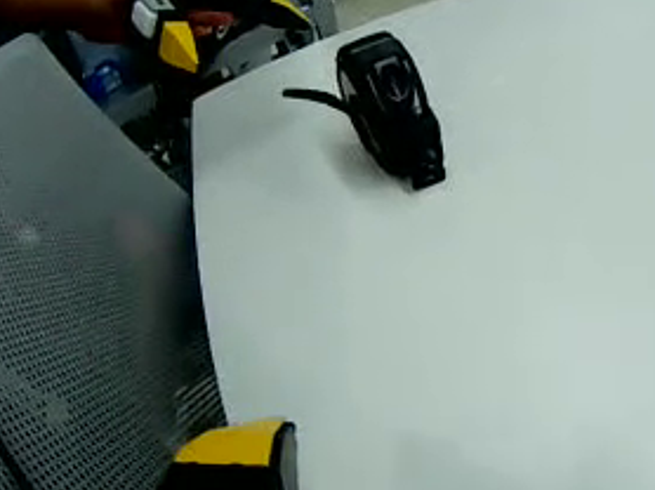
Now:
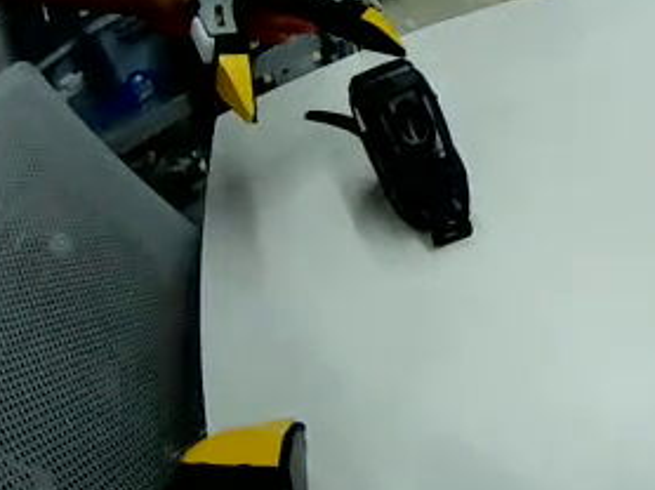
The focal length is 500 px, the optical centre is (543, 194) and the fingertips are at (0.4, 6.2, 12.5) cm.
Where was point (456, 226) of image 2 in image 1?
[433, 171]
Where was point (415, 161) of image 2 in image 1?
[397, 117]
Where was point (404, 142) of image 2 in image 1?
[388, 99]
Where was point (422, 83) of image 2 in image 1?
[403, 50]
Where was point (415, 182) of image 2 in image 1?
[397, 135]
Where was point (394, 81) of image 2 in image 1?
[378, 48]
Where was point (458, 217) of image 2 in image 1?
[434, 163]
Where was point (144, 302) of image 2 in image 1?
[147, 259]
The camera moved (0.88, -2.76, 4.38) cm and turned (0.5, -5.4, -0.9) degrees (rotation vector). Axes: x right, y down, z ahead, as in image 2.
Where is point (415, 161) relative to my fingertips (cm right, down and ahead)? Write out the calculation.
Match in image 1: (397, 117)
Lens distortion: small
With the camera's turn undone = (397, 117) rotated by (-0.5, 5.4, 0.9) degrees = (448, 121)
Parallax in y = 121 − 161 = -40 px
Pixels from centre = 121 − 194 = -73 px
Depth = (focal length × move down − pixels from centre × move ahead) ÷ parallax = (500 × (-2.76) − (-73) × 4.38) ÷ (-40) = (-1380 − (-319.74)) ÷ (-40) = -1060.26 ÷ (-40) = 26.5 cm
Right of the camera = (x − centre x) × depth ÷ focal length = (415 − 543) × 26.5 ÷ 500 = -6.8 cm
Down from the camera = (y − centre y) × depth ÷ focal length = (161 − 194) × 26.5 ÷ 500 = -1.7 cm
Offset = (right, down, depth) − fingertips = (-6.8, -1.7, 26.5) − (0.4, 6.2, 12.5) = (-7.2, -7.9, 14.0) cm
Would closing now pinch that exact spot? no
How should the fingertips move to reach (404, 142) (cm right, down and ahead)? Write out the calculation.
Match in image 1: (388, 99)
Lens distortion: small
With the camera's turn undone = (388, 99) rotated by (-0.5, 5.4, 0.9) degrees = (440, 104)
Parallax in y = 104 − 142 = -38 px
Pixels from centre = 104 − 194 = -90 px
Depth = (focal length × move down − pixels from centre × move ahead) ÷ parallax = (500 × (-2.76) − (-90) × 4.38) ÷ (-38) = (-1380 − (-394.2)) ÷ (-38) = -985.8 ÷ (-38) = 25.9 cm
Right of the camera ≈ -7.4 cm
Down from the camera ≈ -2.8 cm
Offset = (right, down, depth) − fingertips = (-7.4, -2.8, 25.9) − (0.4, 6.2, 12.5) = (-7.8, -9.0, 13.4) cm
Would closing now pinch that exact spot? no
